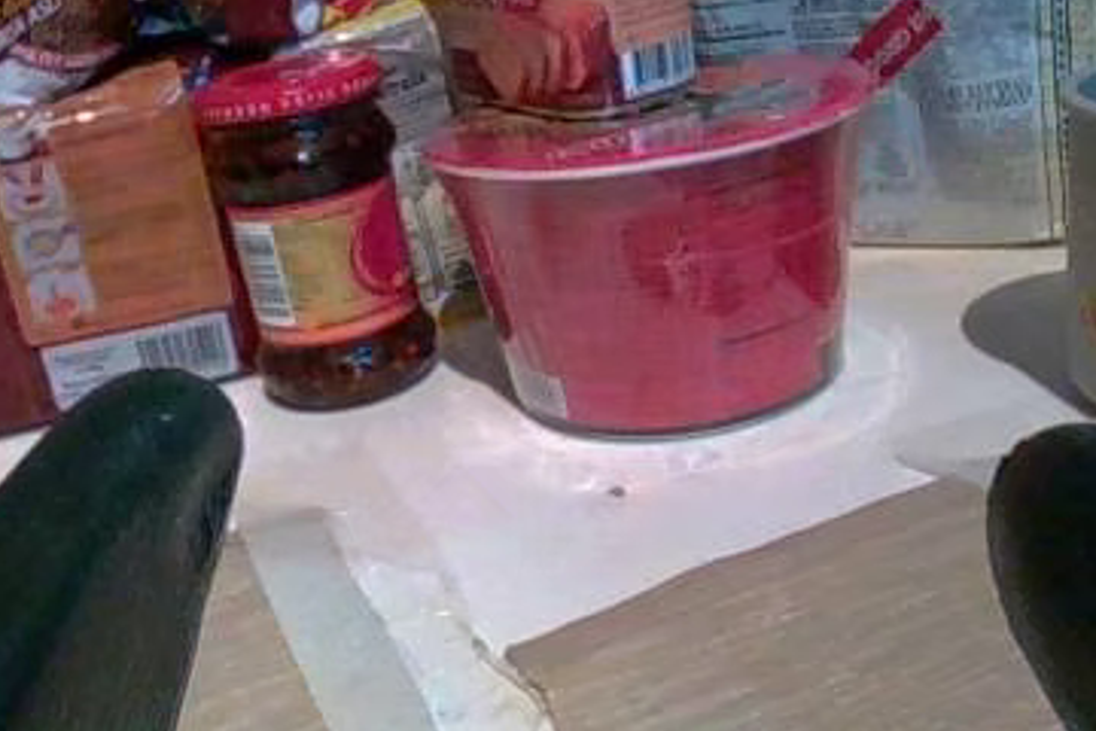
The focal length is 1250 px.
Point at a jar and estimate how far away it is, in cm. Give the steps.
Pixel: (296, 135)
Opposite edges: (237, 251), (397, 211)
Apparent span = sqrt((397 - 237)^2 + (251 - 211)^2) = 165 px
Real span: about 5.2 cm
Distance = focal length * real span / apparent span = 1250 * 5.2 / 165 = 39.4 cm
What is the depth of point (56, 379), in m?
0.42
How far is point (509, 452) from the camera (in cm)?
35.8
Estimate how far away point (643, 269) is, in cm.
32.2
